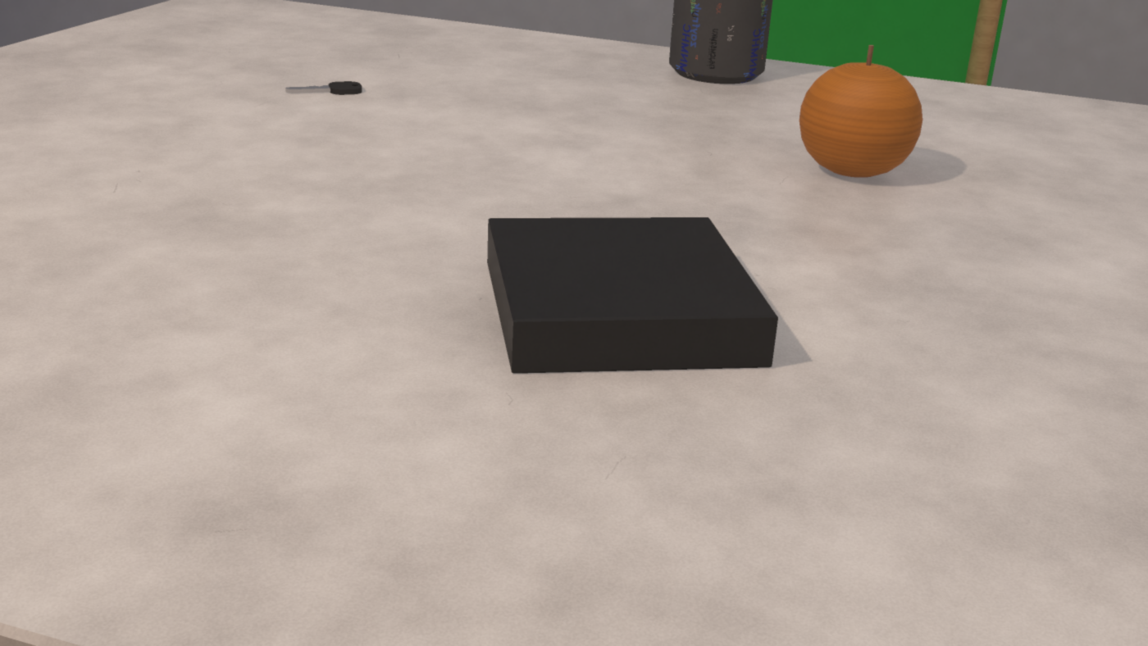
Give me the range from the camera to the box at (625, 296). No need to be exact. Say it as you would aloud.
eighteen inches
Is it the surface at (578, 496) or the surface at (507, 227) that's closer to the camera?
the surface at (578, 496)
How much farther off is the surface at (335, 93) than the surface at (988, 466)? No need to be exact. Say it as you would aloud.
fourteen inches
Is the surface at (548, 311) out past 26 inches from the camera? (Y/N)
N
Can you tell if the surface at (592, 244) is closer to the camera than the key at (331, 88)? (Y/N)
Y
